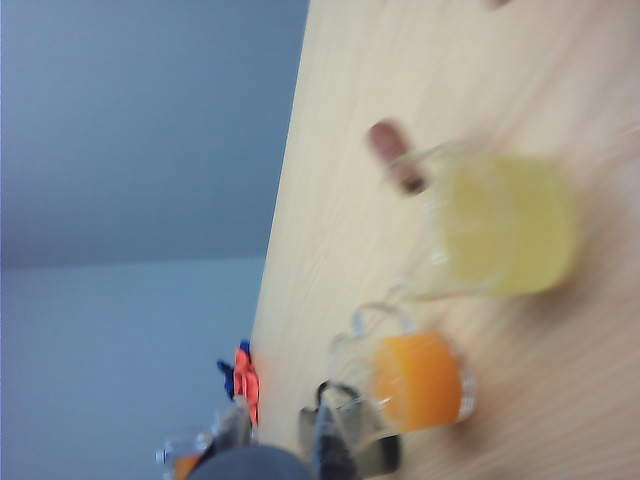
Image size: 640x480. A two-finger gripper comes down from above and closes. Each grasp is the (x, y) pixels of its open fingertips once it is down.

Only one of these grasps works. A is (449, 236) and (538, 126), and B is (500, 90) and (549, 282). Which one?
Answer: A

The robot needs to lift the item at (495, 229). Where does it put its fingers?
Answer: [[462, 131], [498, 313]]

